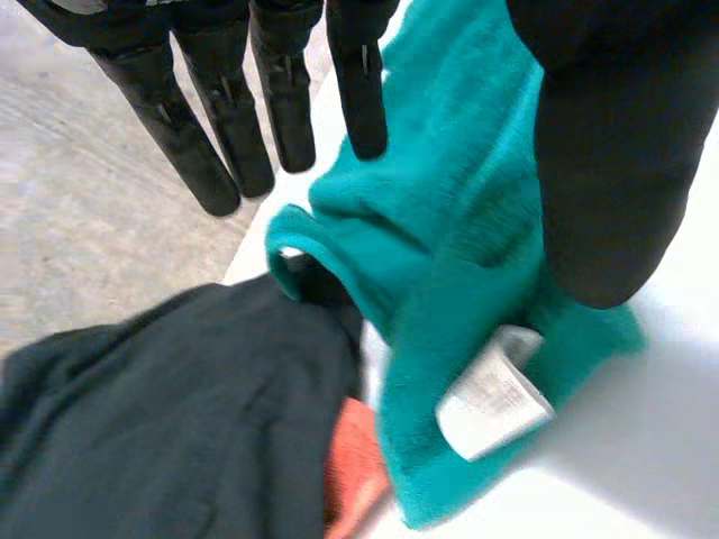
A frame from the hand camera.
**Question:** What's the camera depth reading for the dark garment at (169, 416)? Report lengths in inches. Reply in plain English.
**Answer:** 9.8 inches.

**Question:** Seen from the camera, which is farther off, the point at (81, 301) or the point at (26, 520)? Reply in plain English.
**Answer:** Looks like the point at (81, 301).

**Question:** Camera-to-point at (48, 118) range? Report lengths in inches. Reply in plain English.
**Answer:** Maybe 21.5 inches.

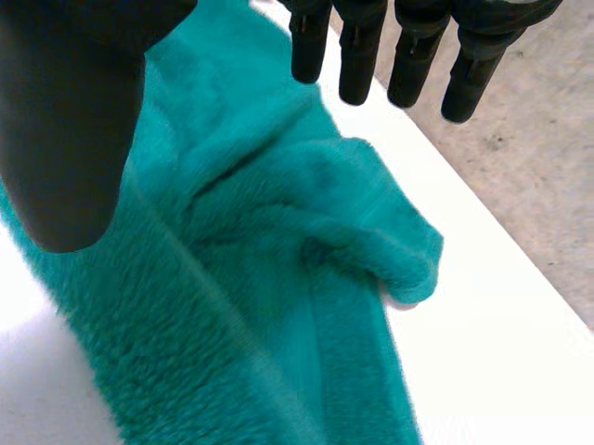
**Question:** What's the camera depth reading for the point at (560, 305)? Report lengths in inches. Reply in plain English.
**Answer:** 19.3 inches.

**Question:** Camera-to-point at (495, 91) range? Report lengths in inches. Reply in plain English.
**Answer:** Maybe 21.0 inches.

